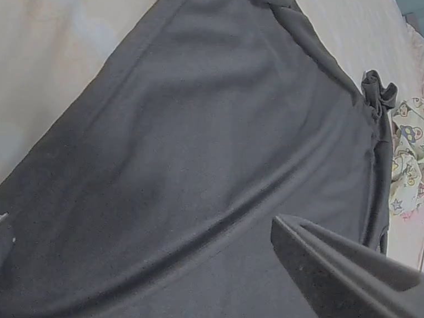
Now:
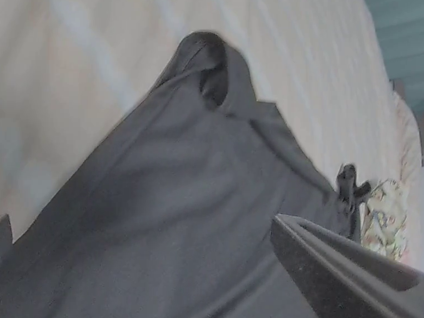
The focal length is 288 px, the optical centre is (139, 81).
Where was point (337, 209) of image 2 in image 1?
[365, 113]
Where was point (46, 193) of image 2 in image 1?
[109, 47]
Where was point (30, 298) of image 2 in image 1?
[104, 147]
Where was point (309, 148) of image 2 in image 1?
[331, 50]
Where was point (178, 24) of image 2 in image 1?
out of view
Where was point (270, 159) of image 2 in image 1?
[297, 51]
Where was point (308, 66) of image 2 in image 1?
out of view
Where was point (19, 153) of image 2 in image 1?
[82, 11]
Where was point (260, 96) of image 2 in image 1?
out of view
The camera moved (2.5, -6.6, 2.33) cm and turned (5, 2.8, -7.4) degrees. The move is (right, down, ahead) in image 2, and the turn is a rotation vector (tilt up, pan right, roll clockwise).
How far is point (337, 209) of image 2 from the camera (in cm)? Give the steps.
Same point in image 1: (365, 113)
Lens distortion: too large to triangulate
Estimated depth ≈ 38.6 cm
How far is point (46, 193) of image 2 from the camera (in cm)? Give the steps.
Same point in image 1: (109, 47)
Lens distortion: too large to triangulate
Estimated depth ≈ 14.1 cm
